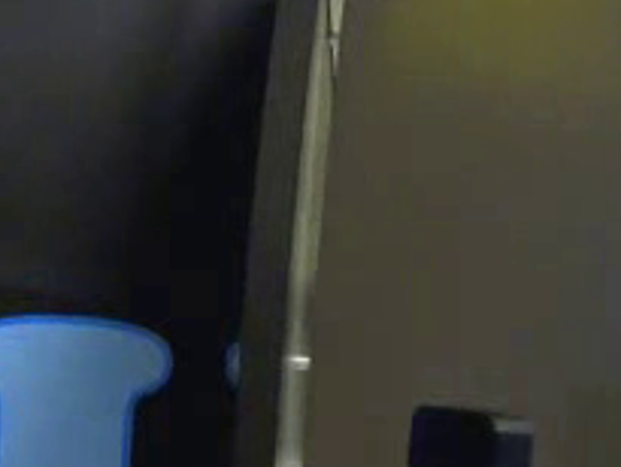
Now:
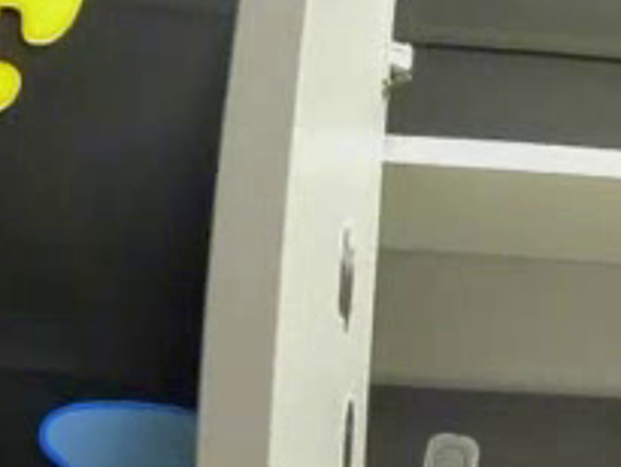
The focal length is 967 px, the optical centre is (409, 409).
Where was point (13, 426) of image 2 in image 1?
out of view
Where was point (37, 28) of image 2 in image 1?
out of view
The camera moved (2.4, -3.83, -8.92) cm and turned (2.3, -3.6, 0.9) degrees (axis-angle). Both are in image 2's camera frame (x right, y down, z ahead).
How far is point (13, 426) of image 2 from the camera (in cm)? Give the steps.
In image 1: out of view, so can't triangulate
Depth by eye ≈ 79.4 cm
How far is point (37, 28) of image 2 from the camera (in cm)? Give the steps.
In image 1: out of view, so can't triangulate
Depth by eye ≈ 79.8 cm
